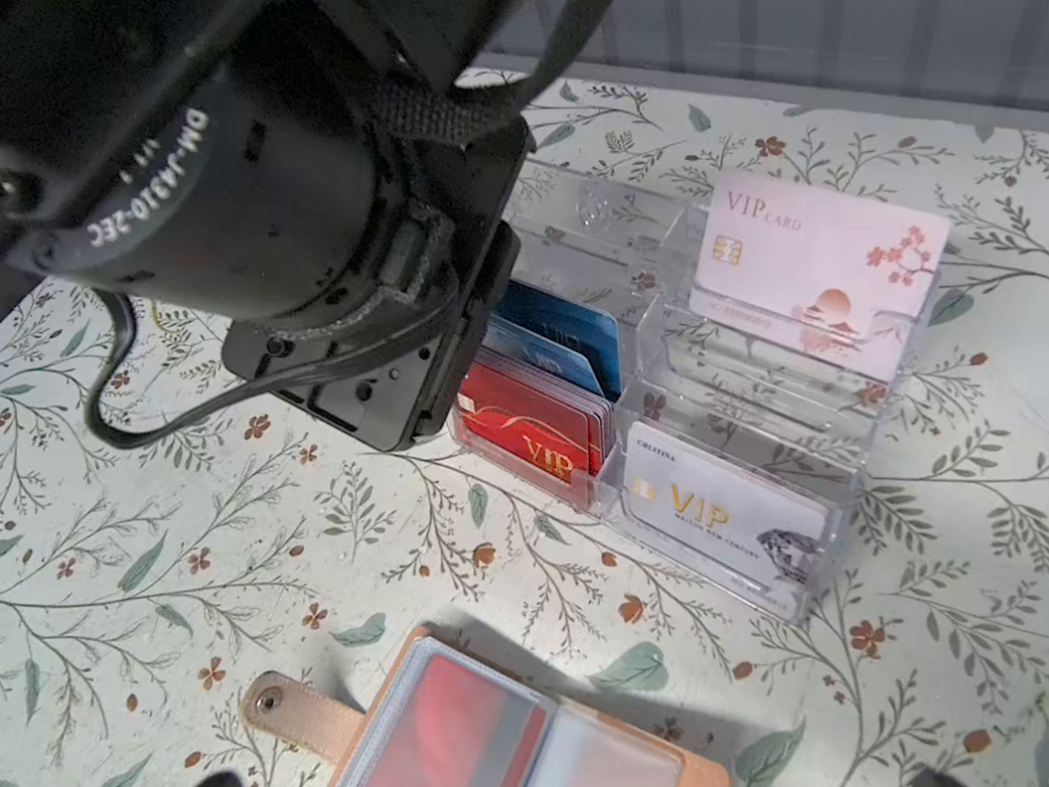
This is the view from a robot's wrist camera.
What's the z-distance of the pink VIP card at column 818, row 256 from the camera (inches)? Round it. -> 10 in
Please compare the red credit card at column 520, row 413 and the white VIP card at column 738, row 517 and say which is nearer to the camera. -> the white VIP card
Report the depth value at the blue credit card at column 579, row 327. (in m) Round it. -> 0.29 m
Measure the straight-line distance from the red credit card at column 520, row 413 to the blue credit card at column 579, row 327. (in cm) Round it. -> 5 cm
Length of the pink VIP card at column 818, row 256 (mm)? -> 86 mm
